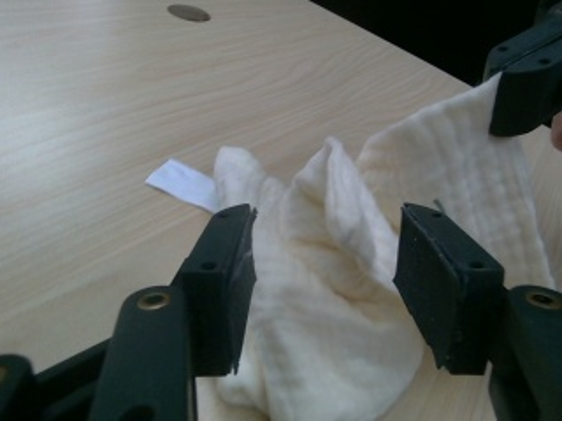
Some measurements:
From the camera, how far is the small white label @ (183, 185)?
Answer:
Roughly 9.6 inches.
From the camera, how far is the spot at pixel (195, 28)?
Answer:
Roughly 16.6 inches.
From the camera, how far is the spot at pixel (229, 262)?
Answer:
Roughly 2.9 inches.
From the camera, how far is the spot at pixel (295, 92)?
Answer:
Roughly 14.8 inches.
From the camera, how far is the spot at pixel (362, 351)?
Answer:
Roughly 6.9 inches.
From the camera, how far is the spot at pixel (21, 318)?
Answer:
Roughly 6.5 inches.
